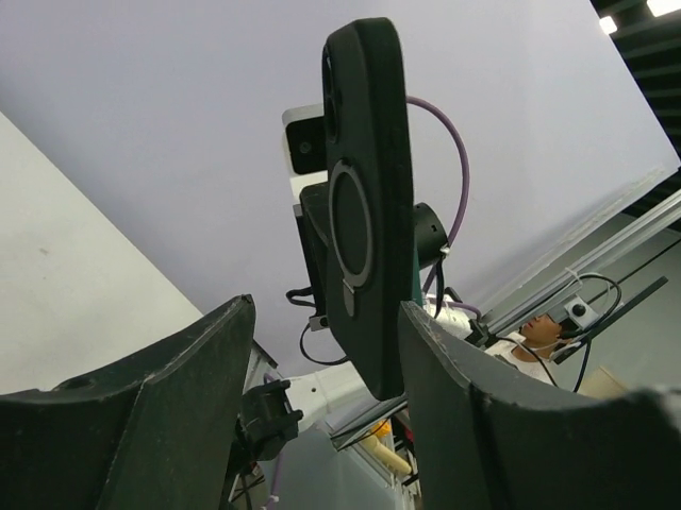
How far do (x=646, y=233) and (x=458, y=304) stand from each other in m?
0.460

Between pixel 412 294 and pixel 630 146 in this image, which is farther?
pixel 630 146

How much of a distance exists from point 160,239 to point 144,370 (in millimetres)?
814

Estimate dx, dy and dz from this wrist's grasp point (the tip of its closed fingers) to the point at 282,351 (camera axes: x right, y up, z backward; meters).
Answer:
(-0.116, -0.181, -0.760)

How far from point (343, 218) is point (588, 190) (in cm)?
84.4

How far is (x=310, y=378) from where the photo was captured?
580 millimetres

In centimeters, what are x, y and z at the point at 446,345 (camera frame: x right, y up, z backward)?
(2.6, -2.0, -9.9)

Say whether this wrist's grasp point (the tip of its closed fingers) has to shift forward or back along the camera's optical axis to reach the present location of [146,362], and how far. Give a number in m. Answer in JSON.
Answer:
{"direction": "back", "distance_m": 0.061}

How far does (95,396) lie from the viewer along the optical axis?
61 mm

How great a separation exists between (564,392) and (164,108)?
33.07 inches

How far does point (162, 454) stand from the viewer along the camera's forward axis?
0.078 meters

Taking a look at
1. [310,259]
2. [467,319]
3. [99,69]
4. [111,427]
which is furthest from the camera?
[99,69]

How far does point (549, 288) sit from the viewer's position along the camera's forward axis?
0.796 metres

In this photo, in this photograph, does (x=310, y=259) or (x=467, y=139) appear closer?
(x=310, y=259)

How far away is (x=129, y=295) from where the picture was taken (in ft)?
2.236

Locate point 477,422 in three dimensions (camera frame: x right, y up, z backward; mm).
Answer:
(21, -25, -63)

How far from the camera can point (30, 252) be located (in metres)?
0.575

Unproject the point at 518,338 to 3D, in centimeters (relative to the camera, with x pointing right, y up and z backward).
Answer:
(35.8, -15.6, -82.6)

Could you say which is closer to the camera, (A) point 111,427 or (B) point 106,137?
(A) point 111,427

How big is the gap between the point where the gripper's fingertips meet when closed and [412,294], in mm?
38

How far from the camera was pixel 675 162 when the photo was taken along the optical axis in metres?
0.844

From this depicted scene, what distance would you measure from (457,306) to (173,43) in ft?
2.170

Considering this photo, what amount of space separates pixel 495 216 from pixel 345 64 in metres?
0.781

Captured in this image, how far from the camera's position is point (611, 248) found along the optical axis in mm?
765

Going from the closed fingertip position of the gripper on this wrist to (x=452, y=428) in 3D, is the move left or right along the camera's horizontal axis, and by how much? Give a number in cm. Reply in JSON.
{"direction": "right", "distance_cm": 2.6}

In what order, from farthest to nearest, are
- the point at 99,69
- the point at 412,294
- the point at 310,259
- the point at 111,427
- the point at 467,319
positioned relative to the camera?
the point at 99,69
the point at 467,319
the point at 310,259
the point at 412,294
the point at 111,427

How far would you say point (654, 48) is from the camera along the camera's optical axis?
2.491 metres
